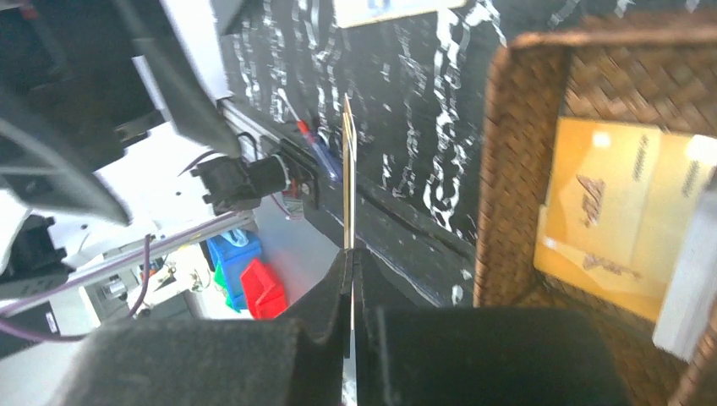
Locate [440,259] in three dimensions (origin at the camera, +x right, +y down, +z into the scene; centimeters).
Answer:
(8.7, 5.6, 39.2)

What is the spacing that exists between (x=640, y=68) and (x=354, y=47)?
25.9 centimetres

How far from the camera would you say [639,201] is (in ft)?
0.667

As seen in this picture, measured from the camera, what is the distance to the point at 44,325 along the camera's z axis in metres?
0.877

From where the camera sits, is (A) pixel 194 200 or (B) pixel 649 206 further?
(A) pixel 194 200

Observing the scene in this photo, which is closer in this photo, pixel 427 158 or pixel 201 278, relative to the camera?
pixel 427 158

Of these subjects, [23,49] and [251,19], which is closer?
[23,49]

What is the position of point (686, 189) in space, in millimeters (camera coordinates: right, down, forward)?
(167, -9, 186)

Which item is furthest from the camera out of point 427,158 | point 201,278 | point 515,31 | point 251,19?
point 201,278

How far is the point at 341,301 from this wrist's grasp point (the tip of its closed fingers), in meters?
0.062

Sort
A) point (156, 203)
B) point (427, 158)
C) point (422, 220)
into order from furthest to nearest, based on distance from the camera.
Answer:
1. point (156, 203)
2. point (422, 220)
3. point (427, 158)

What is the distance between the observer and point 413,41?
1.025 feet

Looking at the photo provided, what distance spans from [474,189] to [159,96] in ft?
0.809

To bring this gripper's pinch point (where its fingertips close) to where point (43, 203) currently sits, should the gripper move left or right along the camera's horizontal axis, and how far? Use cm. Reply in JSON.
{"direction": "left", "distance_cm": 15.7}

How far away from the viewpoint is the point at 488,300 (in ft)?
0.829

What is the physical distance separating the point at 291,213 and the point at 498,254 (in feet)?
1.641

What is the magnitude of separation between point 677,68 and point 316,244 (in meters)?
0.549

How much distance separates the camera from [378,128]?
0.396 m

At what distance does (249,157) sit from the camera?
0.787m

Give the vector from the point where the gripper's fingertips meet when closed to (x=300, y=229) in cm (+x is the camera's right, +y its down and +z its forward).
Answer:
(-10.4, 2.6, 55.3)

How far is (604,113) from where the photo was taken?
21.2 centimetres

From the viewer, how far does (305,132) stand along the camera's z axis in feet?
1.667

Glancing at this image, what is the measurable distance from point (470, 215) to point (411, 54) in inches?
5.96

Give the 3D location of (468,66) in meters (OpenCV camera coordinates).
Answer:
(0.083, -0.107, 0.277)

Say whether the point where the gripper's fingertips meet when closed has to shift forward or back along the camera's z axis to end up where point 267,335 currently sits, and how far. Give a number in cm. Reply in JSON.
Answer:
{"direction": "back", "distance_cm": 11.7}

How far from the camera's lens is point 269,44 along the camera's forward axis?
0.534 m

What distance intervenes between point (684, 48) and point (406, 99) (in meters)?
0.205
